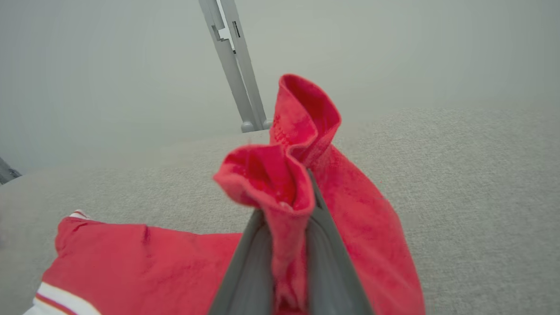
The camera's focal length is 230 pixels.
What is the distance between the camera and point x=51, y=212? Round it. Answer in a sentence.
Answer: The depth is 31 centimetres.
Who is nearer to the camera, point x=474, y=89 or point x=521, y=178? Answer in a sentence.
Answer: Point x=521, y=178 is nearer the lens.
So how far away from us is point x=67, y=260 in this picture? Round it. Tell me briefly.
Answer: Roughly 19 centimetres.
